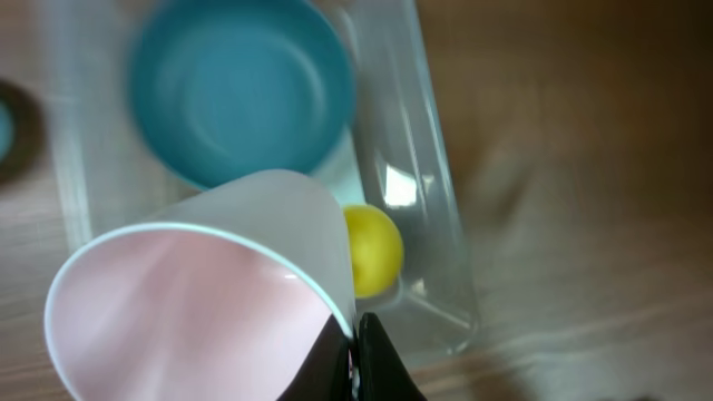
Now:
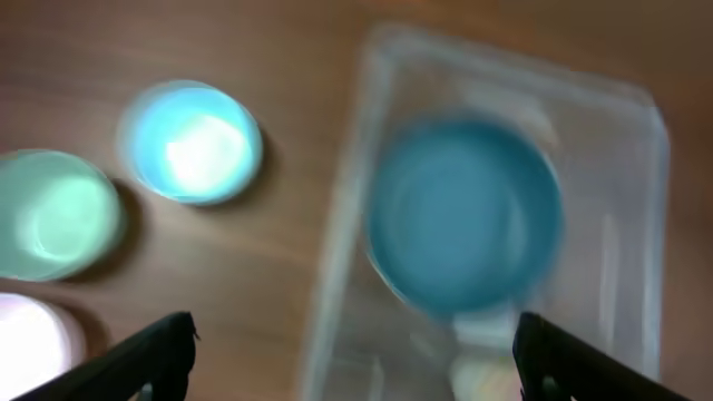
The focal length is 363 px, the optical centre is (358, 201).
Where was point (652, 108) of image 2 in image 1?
out of view
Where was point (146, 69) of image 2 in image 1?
out of view
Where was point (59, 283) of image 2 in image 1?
out of view
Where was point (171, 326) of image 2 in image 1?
on the gripper
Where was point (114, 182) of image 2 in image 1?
out of view
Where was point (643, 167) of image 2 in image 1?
out of view
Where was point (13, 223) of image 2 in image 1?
out of view
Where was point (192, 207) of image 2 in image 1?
out of view
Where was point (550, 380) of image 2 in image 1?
on the gripper
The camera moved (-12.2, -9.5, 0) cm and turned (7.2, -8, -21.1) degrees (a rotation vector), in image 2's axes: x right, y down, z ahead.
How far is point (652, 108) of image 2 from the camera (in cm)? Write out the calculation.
In image 1: out of view, so can't triangulate
Depth ≈ 49.4 cm
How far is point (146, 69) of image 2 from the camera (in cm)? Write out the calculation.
In image 1: out of view, so can't triangulate
Depth ≈ 41.3 cm
